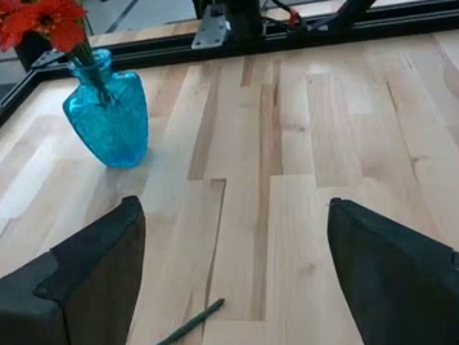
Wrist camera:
How far forward, along the gripper's axis, is the blue vase at (107, 108) from the tips of the jaws, in millimetres? Digits only.
323
how much left or right till im lined up with the blue vase at (107, 108)
[millimetres]
108 left
